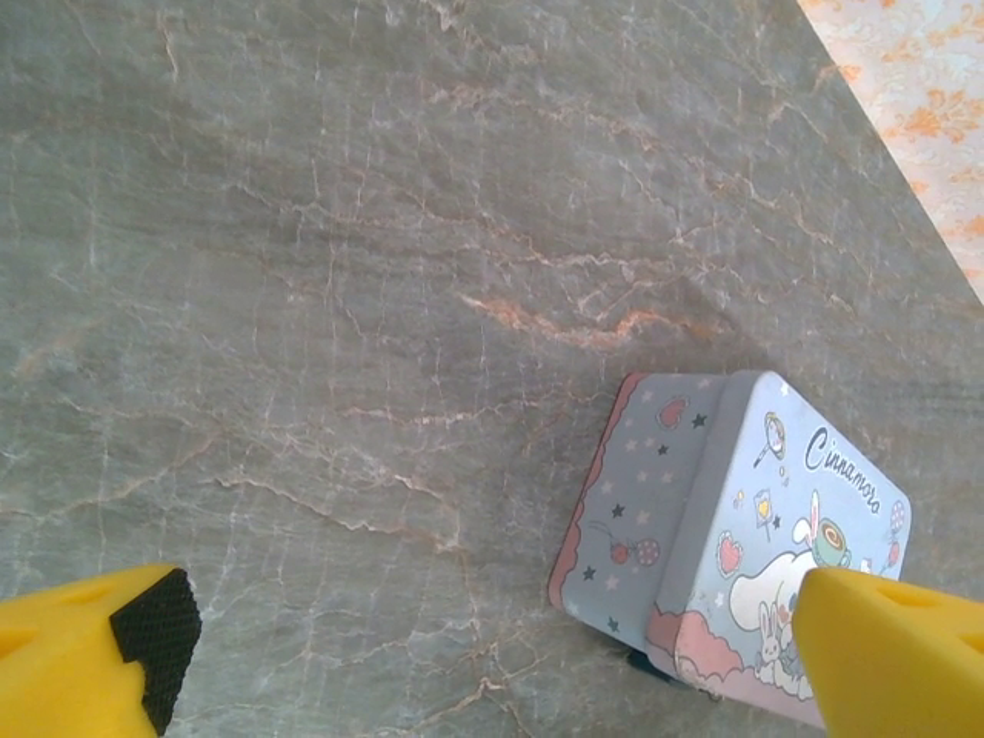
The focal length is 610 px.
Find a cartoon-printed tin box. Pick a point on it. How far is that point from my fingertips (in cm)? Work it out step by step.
Where the fingertips would meet: pixel (492, 594), depth ≈ 9.4 cm
Cartoon-printed tin box: pixel (723, 491), depth ≈ 23.4 cm
Ahead = object depth - fingertip depth = 23.4 - 9.4 = 14.0 cm
Right of the fingertips ≈ 9.2 cm
Down from the fingertips ≈ 1.2 cm
Total distance = √(ahead² + right² + down²) = √(14.0² + 9.2² + 1.2²) = 16.8 cm
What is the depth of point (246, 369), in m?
0.205
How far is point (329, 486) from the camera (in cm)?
22.2
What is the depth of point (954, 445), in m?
0.568
